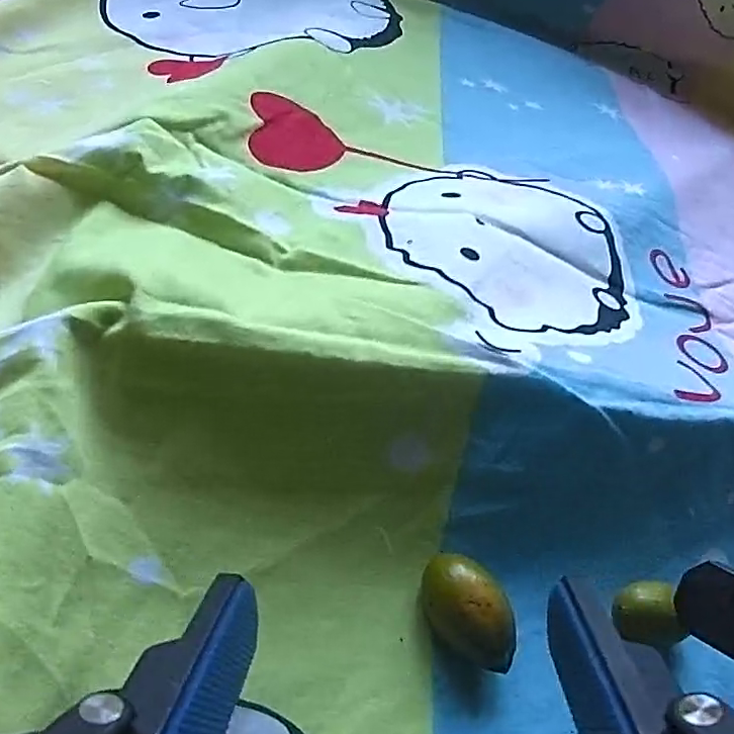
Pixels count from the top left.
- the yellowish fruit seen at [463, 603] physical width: 1 inch
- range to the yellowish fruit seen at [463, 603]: 5 inches
